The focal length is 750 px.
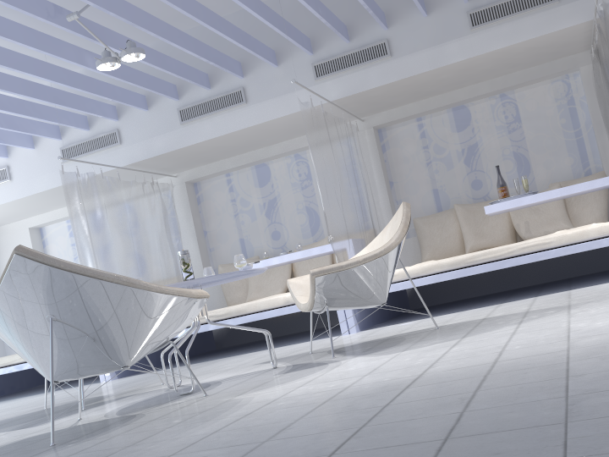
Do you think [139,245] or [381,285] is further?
[139,245]

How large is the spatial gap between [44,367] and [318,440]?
1729mm

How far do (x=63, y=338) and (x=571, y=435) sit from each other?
218cm

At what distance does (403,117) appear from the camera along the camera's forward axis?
7547 millimetres

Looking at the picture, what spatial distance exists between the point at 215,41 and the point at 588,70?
11.3ft

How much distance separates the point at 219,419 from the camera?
246 cm

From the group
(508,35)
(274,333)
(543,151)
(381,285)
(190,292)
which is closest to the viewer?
(190,292)

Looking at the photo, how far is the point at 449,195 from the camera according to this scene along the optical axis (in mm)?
7577

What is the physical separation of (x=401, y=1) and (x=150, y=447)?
17.2ft

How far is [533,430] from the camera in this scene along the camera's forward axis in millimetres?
1388

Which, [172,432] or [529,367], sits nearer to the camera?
[529,367]

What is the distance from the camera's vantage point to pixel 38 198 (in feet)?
26.5

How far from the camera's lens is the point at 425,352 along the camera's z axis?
3162 mm

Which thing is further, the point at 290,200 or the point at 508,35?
the point at 290,200

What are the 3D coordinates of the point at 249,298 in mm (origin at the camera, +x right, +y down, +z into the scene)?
(-568, 726, 7765)

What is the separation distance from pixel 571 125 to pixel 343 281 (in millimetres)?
4267

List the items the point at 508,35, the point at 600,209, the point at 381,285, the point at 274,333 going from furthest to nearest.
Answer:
the point at 274,333
the point at 600,209
the point at 508,35
the point at 381,285

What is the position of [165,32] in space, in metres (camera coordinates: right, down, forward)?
(-1.05, -1.47, 5.71)

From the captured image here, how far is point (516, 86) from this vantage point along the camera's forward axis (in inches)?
287

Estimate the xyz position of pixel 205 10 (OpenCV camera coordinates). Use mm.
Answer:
(-731, -1612, 5630)

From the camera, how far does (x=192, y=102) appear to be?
7.22 meters

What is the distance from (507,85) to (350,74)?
63.1 inches

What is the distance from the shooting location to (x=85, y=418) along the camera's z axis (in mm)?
3481
